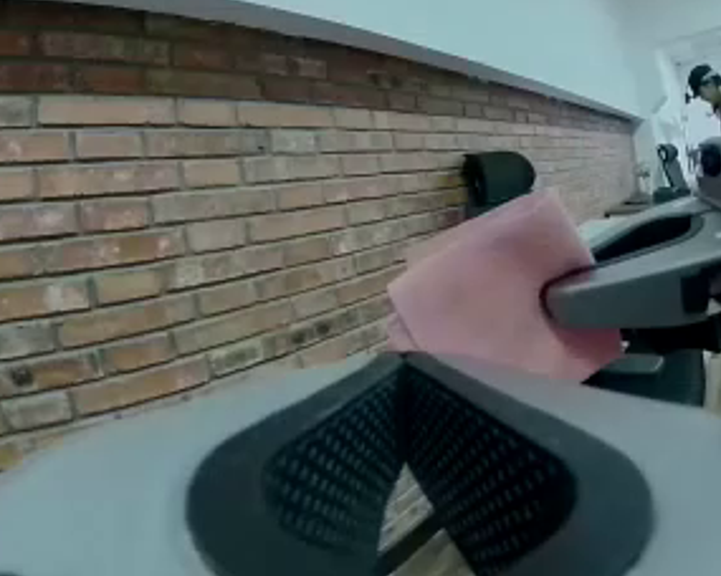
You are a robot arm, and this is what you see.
> Need depth of point (266,160) from the camera.
(A) 74 centimeters
(B) 45 centimeters
(A) 74 centimeters
> Which one is farther, camera-wise: point (486,120) or the pink cloth at pixel (486,281)?
(A) the pink cloth at pixel (486,281)
(B) point (486,120)
(B) point (486,120)
> Depth of point (641,137) from the viewer?
(A) 128 centimeters
(B) 258 centimeters
(B) 258 centimeters
> How do point (540,352) and point (79,223) compare, which is closer to the camera?
(A) point (79,223)
(B) point (540,352)
(B) point (540,352)
> For this image, is point (656,304) less than 30 centimeters away from the camera?
(A) Yes
(B) No
(A) Yes
> Please report the distance between the lens and point (702,1).
(A) 114 centimeters
(B) 72 centimeters
(C) 180 centimeters
(C) 180 centimeters
> Give me the direct distance from point (540,352) to the pink cloth at pixel (486,281).
(A) 2 centimeters
(B) 5 centimeters
(B) 5 centimeters
